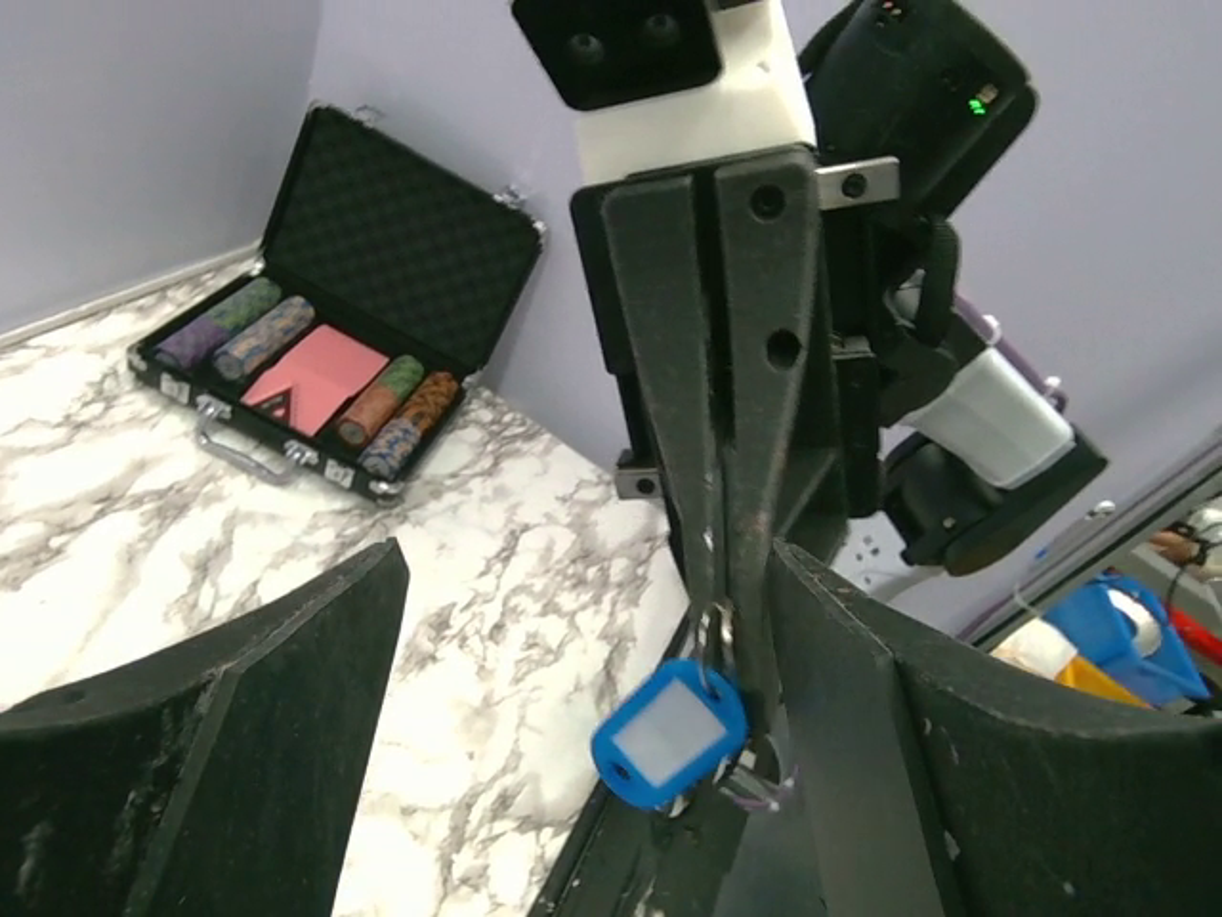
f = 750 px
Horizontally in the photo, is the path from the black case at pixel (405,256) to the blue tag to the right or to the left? right
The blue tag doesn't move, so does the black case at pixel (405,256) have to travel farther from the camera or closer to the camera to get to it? closer
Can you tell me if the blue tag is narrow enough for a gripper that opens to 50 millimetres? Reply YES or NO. YES
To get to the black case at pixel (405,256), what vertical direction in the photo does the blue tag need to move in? up
